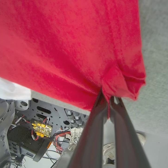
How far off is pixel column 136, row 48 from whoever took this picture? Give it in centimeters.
7.3 centimeters
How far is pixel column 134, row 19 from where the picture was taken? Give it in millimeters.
63 millimeters
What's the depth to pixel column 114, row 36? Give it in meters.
0.073 meters
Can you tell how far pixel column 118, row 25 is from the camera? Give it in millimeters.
69 millimeters
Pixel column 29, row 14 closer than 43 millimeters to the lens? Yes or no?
no
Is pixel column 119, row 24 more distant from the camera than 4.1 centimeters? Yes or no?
yes
